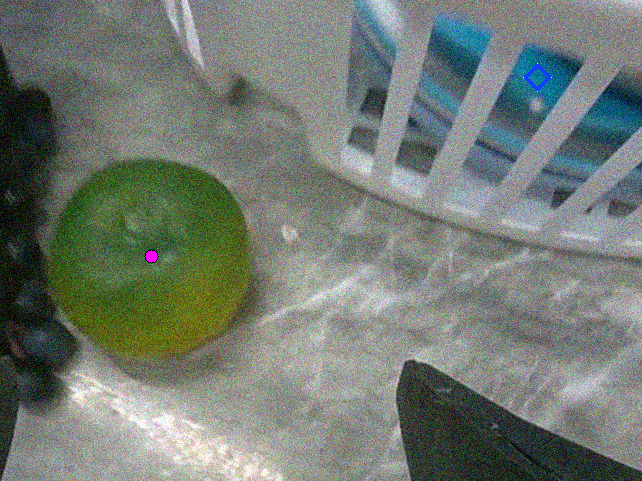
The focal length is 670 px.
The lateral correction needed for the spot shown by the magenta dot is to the left.
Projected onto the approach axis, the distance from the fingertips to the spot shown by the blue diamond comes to 3.7 inches.
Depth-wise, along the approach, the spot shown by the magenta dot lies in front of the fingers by 2.9 inches.
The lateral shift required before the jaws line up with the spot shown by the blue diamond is 3.8 inches right.
